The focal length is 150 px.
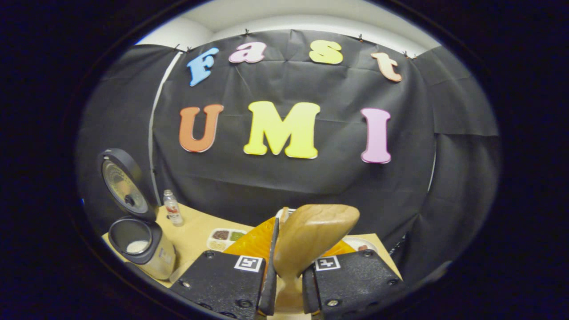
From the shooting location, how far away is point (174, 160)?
65.1 centimetres

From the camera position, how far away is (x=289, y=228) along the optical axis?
60 millimetres

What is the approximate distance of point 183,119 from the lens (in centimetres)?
63.1

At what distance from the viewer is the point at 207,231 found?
0.473 metres

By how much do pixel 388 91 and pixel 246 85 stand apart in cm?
79.1

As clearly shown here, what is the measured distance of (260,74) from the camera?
24.86 inches

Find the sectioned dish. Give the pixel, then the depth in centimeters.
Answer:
(225, 235), 47.2 centimeters

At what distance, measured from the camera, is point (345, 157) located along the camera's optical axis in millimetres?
621

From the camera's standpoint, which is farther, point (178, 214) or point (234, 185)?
point (234, 185)

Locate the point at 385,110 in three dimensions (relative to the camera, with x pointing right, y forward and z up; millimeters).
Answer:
(510, 564, 310)

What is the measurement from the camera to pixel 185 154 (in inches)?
26.03

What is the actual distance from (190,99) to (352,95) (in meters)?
0.905

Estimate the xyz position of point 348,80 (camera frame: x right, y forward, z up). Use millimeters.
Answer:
(330, 590, 499)

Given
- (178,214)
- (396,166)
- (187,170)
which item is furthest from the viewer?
(187,170)

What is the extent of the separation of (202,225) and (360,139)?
86.4 cm

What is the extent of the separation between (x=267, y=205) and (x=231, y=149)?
35.8 centimetres

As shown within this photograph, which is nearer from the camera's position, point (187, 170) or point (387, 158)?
point (387, 158)

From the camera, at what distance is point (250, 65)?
62.3 cm

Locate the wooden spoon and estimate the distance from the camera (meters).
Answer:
[311, 240], 0.053 meters
